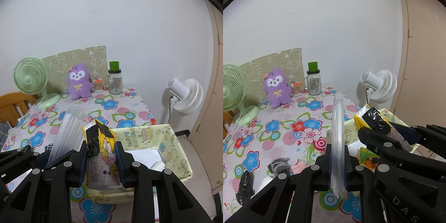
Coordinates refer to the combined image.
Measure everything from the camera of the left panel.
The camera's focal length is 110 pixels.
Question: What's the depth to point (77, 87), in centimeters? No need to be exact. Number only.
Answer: 57

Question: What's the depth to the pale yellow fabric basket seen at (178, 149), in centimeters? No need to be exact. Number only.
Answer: 19

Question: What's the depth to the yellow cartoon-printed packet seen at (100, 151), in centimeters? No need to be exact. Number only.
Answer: 9

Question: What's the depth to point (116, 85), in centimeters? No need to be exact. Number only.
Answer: 58

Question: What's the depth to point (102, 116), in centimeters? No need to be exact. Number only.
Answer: 45

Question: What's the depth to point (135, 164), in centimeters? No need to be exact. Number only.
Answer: 8

